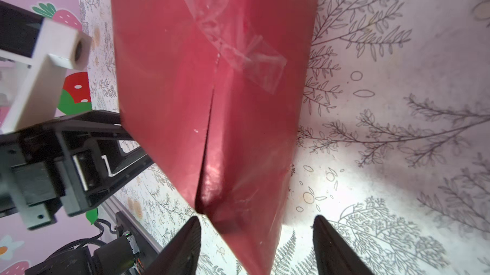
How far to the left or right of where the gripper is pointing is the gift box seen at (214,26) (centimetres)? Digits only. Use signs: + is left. +1.5
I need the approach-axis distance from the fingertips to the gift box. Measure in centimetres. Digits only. 1.8
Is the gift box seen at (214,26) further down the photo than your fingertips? no
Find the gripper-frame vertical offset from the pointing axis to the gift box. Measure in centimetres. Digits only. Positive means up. +8.7
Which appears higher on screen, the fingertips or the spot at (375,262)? the fingertips
